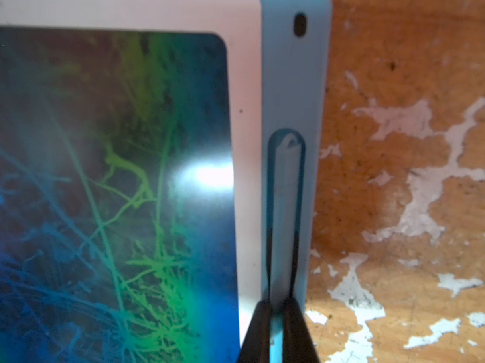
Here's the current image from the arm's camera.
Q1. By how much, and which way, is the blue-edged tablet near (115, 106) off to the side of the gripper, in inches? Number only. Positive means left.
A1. 1.8

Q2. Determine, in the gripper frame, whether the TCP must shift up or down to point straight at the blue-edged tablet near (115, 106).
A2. up

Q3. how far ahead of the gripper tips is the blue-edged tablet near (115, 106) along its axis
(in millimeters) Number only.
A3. 9

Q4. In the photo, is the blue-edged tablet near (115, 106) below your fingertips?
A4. no

